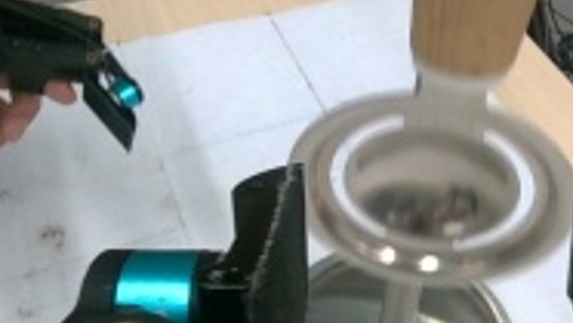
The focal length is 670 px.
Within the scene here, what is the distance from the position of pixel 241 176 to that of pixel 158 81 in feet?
0.394

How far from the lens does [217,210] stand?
453 mm

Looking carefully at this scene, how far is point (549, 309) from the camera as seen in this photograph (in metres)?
0.389

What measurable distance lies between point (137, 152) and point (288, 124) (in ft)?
0.358

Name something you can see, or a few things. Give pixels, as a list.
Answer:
- hanging strainer [429,186]

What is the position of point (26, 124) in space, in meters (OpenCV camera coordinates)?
(-0.142, -0.020, 0.393)

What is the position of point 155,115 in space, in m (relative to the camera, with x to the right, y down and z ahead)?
(-0.095, -0.034, 0.515)

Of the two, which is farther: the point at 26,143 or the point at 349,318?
the point at 26,143

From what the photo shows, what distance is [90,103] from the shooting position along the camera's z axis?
376mm

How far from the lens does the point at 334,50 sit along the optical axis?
55.8 cm

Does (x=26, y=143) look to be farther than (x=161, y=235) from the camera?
Yes

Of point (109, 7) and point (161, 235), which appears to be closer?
point (161, 235)

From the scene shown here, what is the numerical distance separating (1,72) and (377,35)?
0.983 ft

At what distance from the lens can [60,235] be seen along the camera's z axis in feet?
1.459

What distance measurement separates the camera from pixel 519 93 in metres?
0.540

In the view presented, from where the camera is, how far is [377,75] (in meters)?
0.537

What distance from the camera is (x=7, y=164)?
48.8 cm

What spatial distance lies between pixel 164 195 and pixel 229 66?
13.7cm
